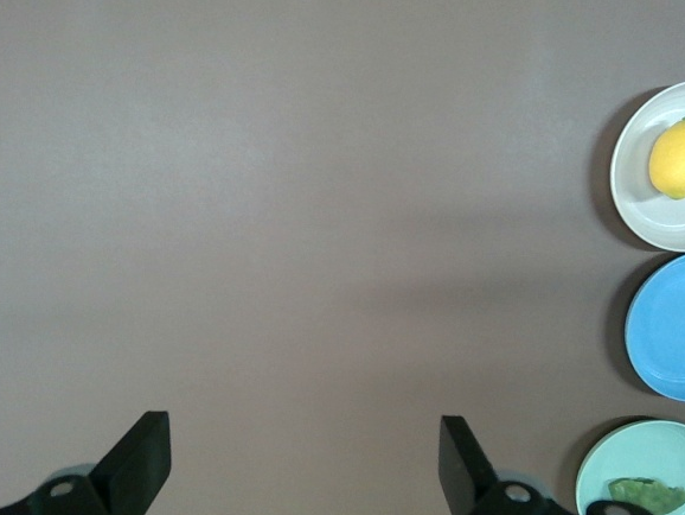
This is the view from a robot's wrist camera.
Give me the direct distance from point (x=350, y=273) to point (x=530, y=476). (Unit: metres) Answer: About 0.38 metres
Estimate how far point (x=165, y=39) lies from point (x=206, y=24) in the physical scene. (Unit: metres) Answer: About 0.05 metres
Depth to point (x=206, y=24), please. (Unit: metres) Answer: About 0.52 metres
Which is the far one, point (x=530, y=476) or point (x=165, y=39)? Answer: Point (x=530, y=476)
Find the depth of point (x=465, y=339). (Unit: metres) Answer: About 0.59 metres
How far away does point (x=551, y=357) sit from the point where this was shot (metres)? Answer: About 0.60 metres
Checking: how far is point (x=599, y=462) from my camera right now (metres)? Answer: About 0.61 metres
